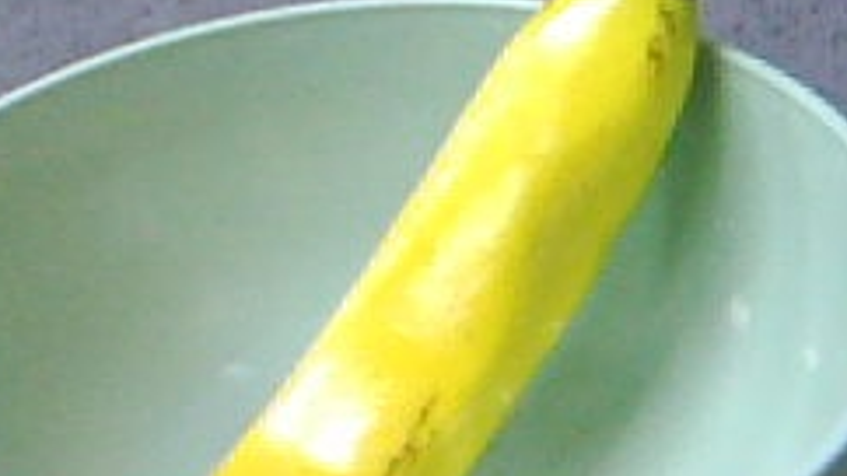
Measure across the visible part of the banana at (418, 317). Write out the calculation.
Actual size ≈ 3.9 cm
Opposite edges: (361, 277), (520, 391)
Size in the image = √((520 − 361)² + (391 − 277)²) = 196 px
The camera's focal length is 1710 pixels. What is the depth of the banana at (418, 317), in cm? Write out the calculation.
Depth = focal length × actual size / size in the image = 1710 × 3.9 / 196 = 34.0 cm
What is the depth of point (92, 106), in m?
0.361
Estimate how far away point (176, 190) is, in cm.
37.3
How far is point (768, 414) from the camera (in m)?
0.333
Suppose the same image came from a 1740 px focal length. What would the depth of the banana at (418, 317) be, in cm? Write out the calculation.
Depth = focal length × actual size / size in the image = 1740 × 3.9 / 196 = 34.6 cm
